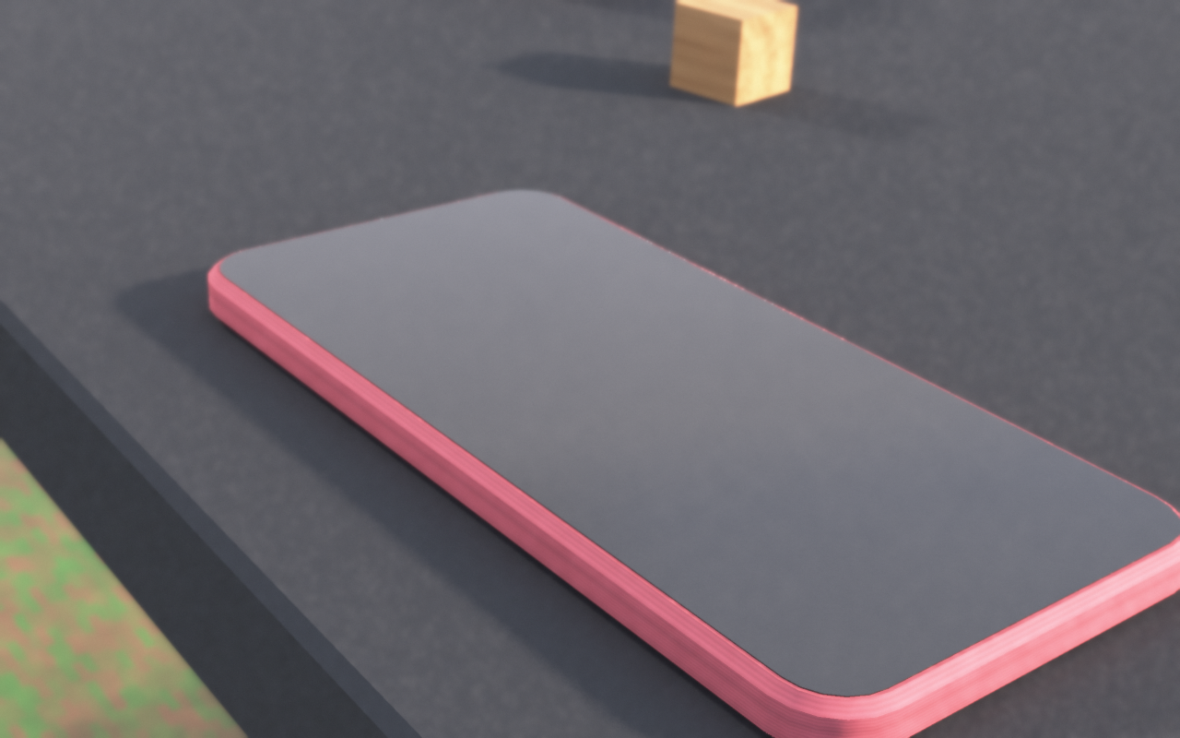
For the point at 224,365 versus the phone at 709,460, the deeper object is the point at 224,365.
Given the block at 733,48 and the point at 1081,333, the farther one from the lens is the block at 733,48.
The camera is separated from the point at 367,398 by 248 mm.
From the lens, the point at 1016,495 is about 228 mm away.
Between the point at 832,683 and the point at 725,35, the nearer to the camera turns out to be the point at 832,683.
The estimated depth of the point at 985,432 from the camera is 244 mm.
